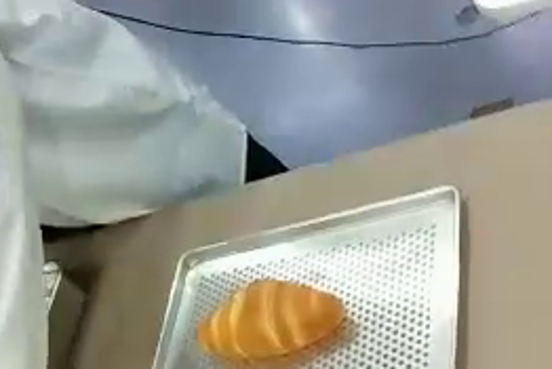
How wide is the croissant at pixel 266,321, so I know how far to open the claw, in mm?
The croissant at pixel 266,321 is roughly 64 millimetres across.
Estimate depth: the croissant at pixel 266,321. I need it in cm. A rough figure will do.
In camera coordinates, the croissant at pixel 266,321 has a depth of 63 centimetres.
